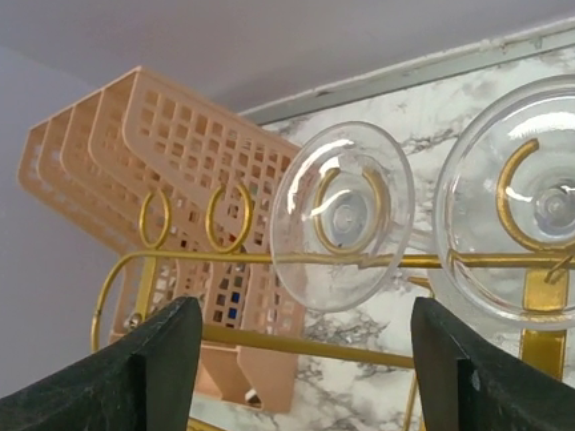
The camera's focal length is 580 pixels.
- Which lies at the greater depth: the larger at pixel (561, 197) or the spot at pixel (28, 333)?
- The spot at pixel (28, 333) is farther.
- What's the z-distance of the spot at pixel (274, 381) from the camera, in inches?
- 26.4 in, roughly.
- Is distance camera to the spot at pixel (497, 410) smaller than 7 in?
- yep
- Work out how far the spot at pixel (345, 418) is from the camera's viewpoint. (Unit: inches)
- Maybe 24.2 in.
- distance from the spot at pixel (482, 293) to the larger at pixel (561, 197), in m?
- I get 0.034 m.
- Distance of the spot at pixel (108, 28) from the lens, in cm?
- Looks like 78.7 cm.
